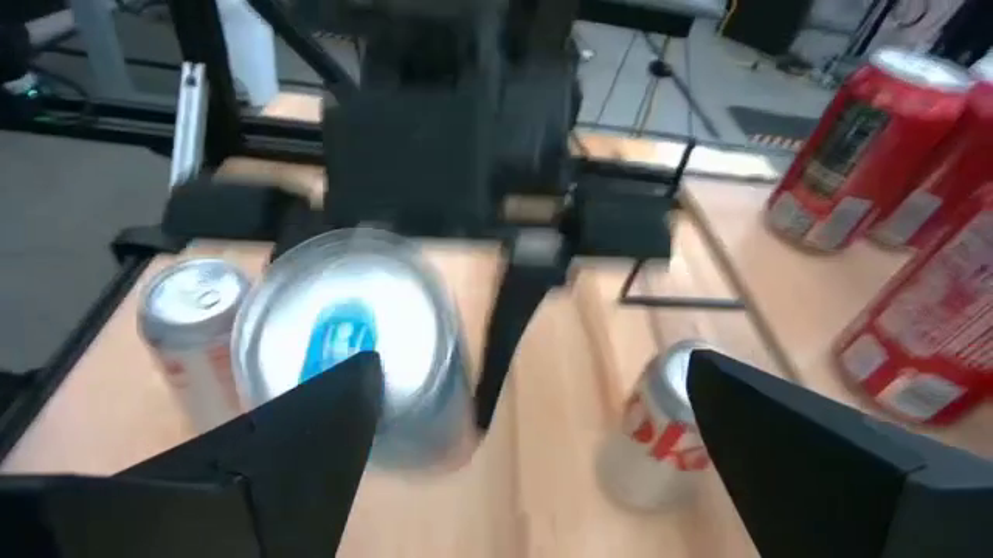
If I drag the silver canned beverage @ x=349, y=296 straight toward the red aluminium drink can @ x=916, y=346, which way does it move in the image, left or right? Right.
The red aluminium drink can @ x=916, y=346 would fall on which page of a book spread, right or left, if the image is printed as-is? Right.
